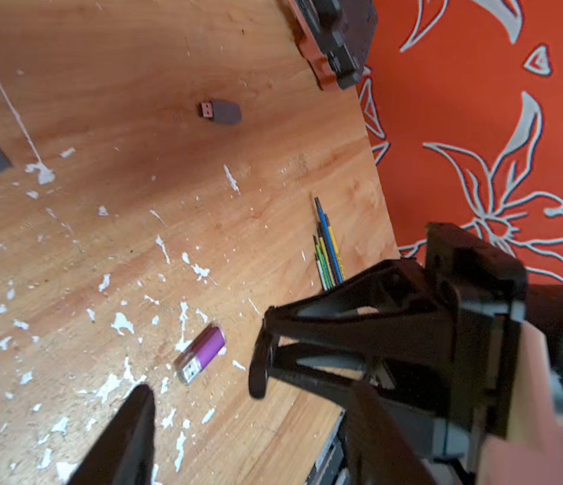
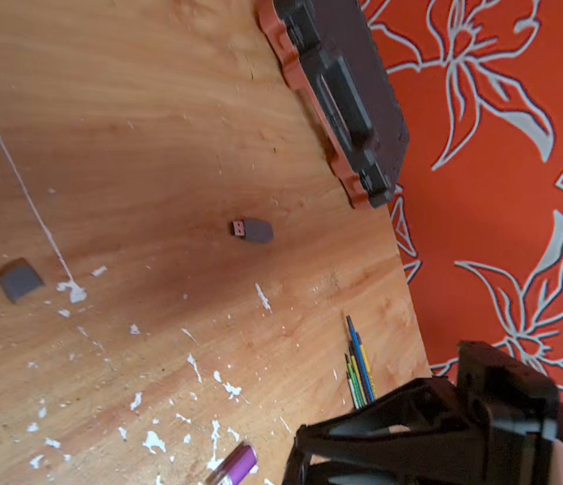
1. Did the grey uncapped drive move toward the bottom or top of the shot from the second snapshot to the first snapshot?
top
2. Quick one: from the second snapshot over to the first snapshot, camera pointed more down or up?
down
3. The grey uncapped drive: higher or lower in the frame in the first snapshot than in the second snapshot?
higher
